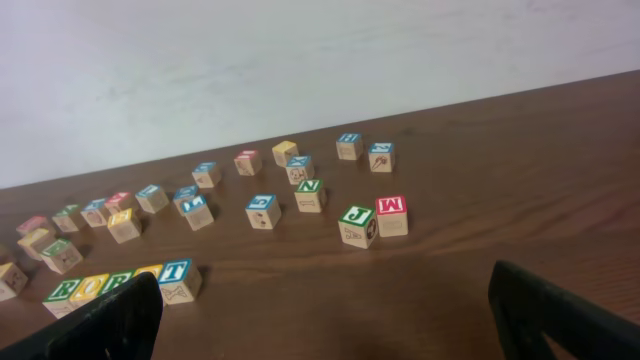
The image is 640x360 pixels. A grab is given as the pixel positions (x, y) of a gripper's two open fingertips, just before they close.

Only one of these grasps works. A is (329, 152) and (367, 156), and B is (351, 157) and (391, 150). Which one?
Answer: A

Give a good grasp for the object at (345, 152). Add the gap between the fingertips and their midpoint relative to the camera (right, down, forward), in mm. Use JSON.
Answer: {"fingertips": [[332, 154], [370, 147]], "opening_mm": 59, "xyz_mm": [53, -42, 501]}

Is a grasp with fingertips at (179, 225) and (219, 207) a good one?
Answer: Yes

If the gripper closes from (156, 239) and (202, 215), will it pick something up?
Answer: No

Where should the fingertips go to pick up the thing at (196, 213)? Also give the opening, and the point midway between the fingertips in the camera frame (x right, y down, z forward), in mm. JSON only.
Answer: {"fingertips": [[181, 227], [218, 208]], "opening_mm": 52, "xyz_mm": [-156, 53, 434]}

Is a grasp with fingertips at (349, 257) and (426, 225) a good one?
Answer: No

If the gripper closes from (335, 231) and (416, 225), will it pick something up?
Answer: Yes

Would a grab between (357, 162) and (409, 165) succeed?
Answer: Yes

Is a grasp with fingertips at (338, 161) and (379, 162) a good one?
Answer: No

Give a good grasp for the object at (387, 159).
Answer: [[362, 161], [406, 162]]

